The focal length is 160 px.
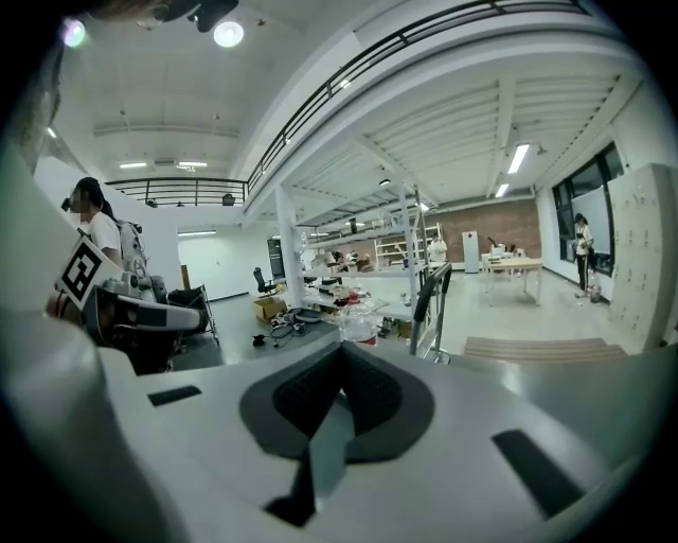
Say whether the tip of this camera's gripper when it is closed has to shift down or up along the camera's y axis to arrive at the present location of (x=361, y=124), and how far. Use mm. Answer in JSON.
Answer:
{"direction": "up", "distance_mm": 1607}

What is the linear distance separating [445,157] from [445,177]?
1.006 metres

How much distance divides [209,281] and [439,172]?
7.391 m

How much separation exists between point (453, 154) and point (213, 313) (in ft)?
20.596

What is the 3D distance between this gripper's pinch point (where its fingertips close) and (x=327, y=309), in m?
2.768

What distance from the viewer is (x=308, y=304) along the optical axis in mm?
2935

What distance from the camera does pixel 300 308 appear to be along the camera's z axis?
2.562 m

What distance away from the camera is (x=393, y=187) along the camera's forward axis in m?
1.399

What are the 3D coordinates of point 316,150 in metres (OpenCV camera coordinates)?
(-0.325, -1.514, 1.800)

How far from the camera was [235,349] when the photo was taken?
168.7cm

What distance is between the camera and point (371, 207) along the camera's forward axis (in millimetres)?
2169

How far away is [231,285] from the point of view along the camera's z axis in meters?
5.113

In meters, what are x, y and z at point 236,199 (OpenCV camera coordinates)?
(-3.485, -2.227, 4.566)

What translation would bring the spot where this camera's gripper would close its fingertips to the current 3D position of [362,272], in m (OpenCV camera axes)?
(0.244, 0.006, 1.630)

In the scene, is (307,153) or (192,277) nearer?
(307,153)

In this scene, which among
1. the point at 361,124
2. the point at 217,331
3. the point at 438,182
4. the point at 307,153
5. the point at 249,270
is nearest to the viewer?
the point at 361,124

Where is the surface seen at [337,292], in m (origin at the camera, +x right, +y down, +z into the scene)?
(-0.054, 0.359, 2.226)

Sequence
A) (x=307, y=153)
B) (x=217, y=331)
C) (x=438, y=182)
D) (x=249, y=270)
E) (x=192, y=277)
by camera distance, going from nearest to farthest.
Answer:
(x=307, y=153) → (x=217, y=331) → (x=438, y=182) → (x=192, y=277) → (x=249, y=270)

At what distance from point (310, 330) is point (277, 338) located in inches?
18.37

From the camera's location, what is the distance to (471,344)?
142.2 cm

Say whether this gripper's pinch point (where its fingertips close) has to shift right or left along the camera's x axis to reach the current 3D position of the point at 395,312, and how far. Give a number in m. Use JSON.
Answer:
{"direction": "right", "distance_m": 0.564}

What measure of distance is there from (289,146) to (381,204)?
5.414 ft

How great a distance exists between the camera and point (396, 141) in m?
2.045

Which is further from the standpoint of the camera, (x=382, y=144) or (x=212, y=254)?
(x=212, y=254)

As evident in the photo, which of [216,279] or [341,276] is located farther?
[216,279]

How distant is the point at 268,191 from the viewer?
292.3 cm

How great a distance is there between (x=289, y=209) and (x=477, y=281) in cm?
520.6
